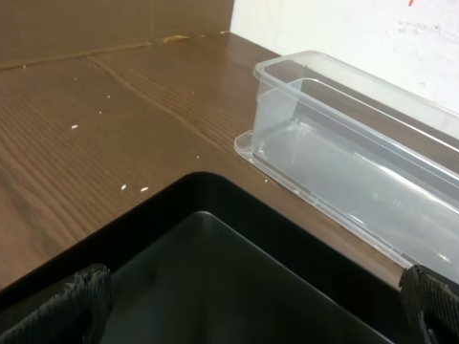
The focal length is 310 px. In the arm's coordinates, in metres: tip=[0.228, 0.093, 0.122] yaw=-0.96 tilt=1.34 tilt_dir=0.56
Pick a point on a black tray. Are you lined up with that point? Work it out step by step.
Black tray: at (229, 277)
Where the gripper would land if lowered straight down: below the picture
Gap right in the picture ≈ 0.007 m
Gap up in the picture ≈ 0.081 m
Picture right, in the arm's axes = (cos(yaw), sin(yaw)) = (cos(-0.96), sin(-0.96)) = (0.574, -0.819)
Picture up, in the arm's axes = (-sin(yaw), cos(yaw)) = (0.819, 0.574)
Move = gap right · picture right + gap up · picture up = 0.007 · (0.574, -0.819) + 0.081 · (0.819, 0.574) = (0.070, 0.041) m
Goal = tip + move = (0.228, 0.093) + (0.070, 0.041) = (0.298, 0.134) m
Distance to move = √(0.070² + 0.041²) = 0.081 m
Lined up (within 0.02 m)? 0.081 ≥ 0.02, so no
